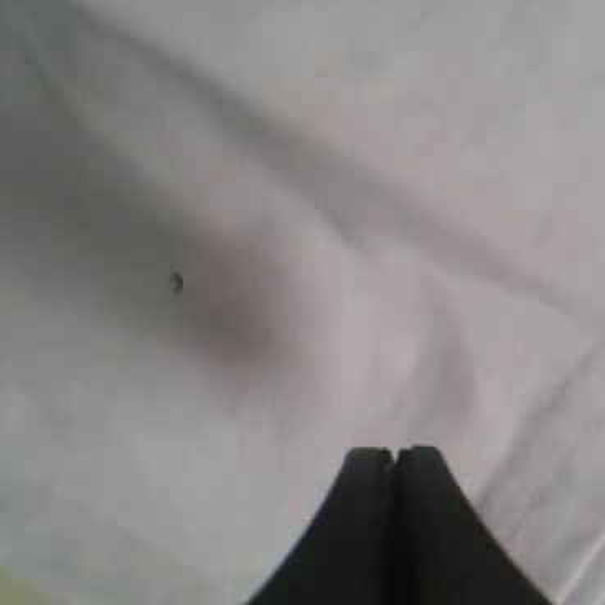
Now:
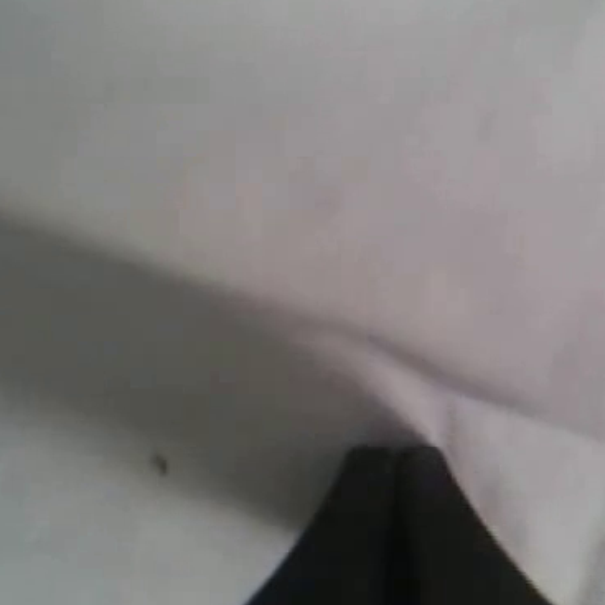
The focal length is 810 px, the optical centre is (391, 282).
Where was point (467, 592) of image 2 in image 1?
on the gripper
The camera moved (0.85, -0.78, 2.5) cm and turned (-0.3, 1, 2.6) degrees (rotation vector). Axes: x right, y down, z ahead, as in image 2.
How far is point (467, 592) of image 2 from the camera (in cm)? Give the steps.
Match in image 1: it moves with the camera, so can't triangulate
Estimated depth ≈ 7.9 cm
